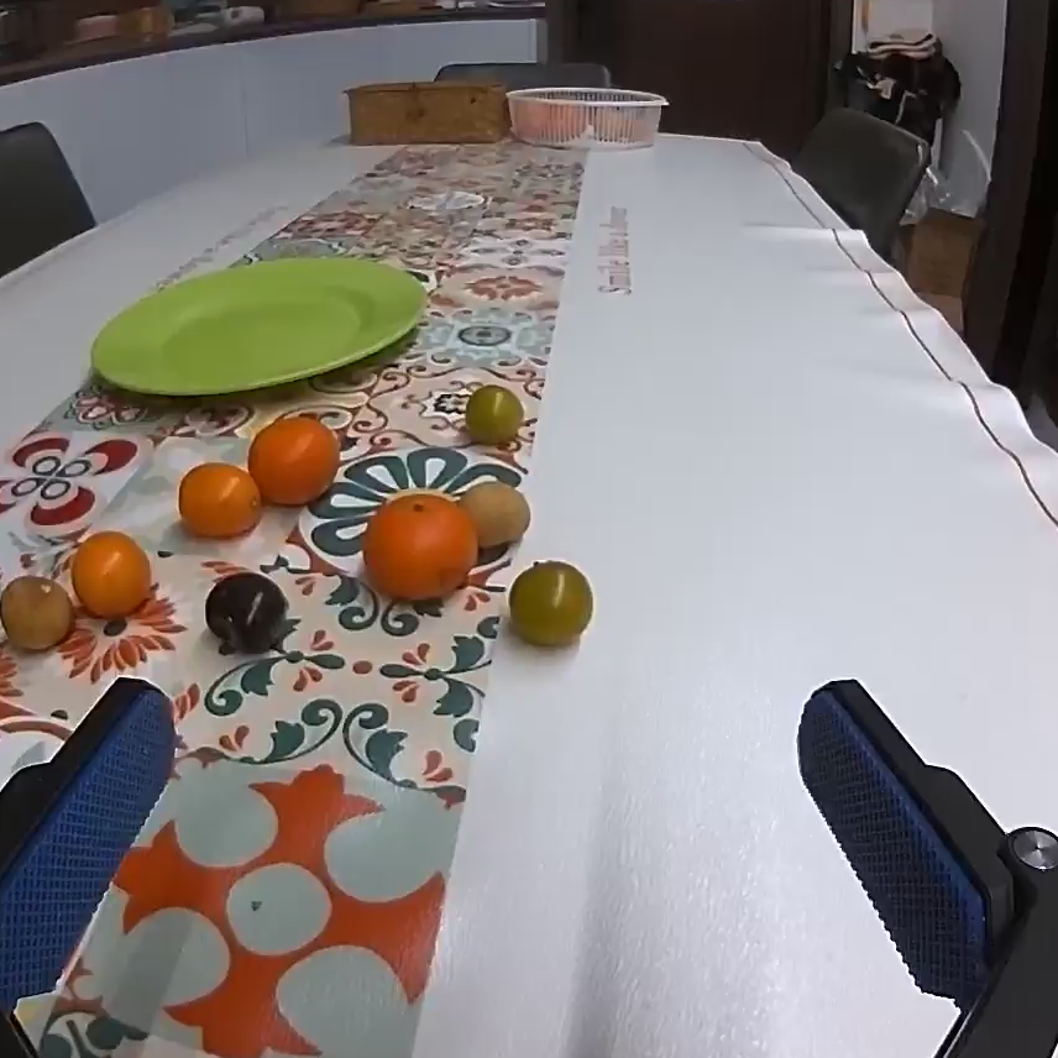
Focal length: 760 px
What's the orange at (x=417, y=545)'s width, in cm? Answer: 4.0 cm
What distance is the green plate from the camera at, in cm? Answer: 49.1 cm
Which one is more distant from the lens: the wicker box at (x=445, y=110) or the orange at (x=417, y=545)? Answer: the wicker box
